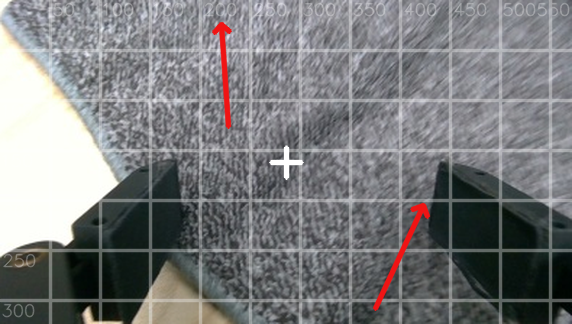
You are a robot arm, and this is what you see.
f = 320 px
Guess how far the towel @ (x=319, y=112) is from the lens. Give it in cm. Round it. 12
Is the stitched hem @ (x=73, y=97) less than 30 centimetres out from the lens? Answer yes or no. yes
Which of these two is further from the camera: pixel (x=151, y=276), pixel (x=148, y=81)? pixel (x=148, y=81)
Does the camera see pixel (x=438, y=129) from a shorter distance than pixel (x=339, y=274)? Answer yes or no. no
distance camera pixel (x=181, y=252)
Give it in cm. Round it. 9
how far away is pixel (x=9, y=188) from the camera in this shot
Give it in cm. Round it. 11
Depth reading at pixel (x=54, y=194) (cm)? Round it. 11
